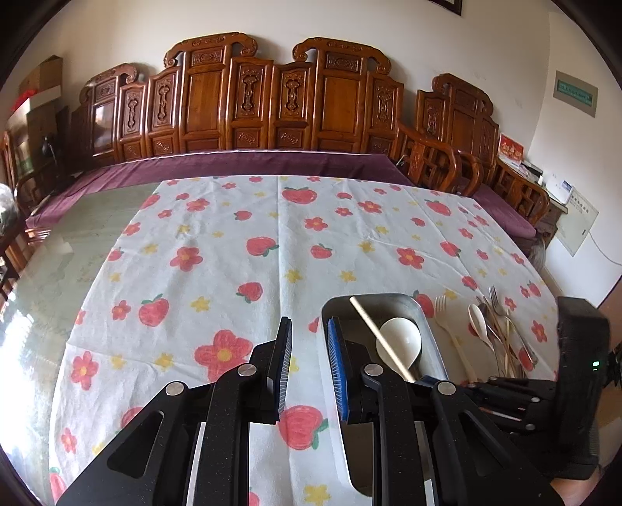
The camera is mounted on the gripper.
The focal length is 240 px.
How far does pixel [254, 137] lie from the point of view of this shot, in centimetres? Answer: 108.5 centimetres
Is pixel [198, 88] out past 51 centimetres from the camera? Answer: Yep
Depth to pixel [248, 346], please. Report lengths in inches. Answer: 10.4 inches
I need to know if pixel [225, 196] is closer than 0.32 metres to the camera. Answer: Nope
